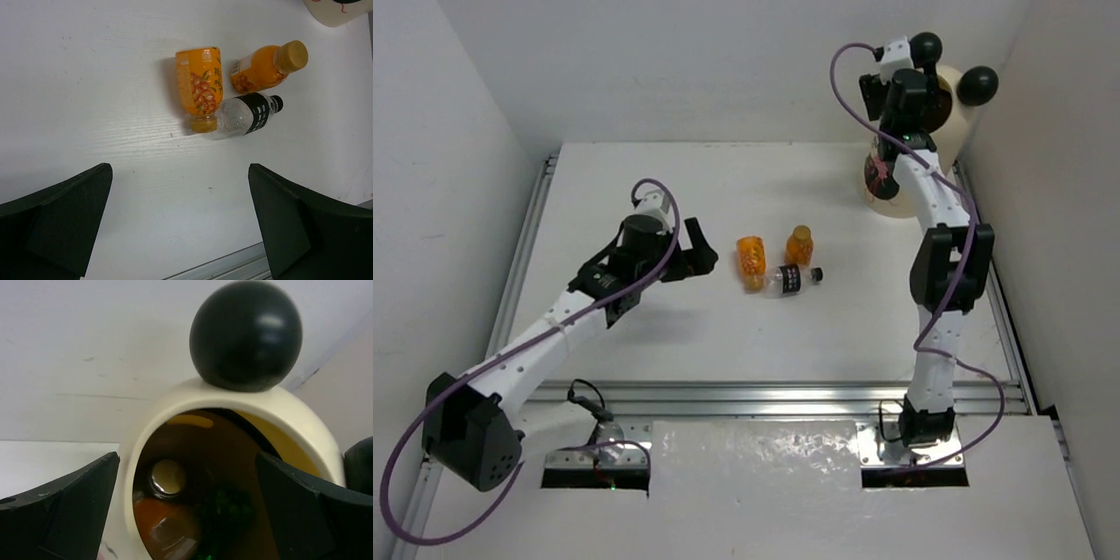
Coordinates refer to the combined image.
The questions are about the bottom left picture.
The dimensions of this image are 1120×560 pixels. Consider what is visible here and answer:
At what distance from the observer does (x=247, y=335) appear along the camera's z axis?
0.124 m

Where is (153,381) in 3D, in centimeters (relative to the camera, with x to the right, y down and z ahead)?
(-5.1, -5.7, 32.3)

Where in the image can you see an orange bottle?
(166,528)

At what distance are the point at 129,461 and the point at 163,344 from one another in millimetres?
175

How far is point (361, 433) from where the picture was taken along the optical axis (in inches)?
12.15

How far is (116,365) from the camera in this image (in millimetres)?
284

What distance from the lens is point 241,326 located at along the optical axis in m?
0.124

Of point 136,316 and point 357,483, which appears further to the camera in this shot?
point 136,316

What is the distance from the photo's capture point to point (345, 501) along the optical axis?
65 millimetres

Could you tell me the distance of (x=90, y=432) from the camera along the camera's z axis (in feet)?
1.314

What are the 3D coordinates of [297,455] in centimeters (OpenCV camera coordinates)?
(7.4, 2.3, 15.7)

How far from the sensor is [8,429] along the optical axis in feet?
1.130

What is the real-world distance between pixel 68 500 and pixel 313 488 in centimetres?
9.4

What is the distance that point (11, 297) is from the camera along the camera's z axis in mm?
197

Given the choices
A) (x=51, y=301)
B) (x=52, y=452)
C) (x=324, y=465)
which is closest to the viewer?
(x=324, y=465)

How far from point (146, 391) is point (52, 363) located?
12.3 cm

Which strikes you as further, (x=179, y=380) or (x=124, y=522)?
(x=179, y=380)

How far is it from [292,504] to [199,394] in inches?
3.27
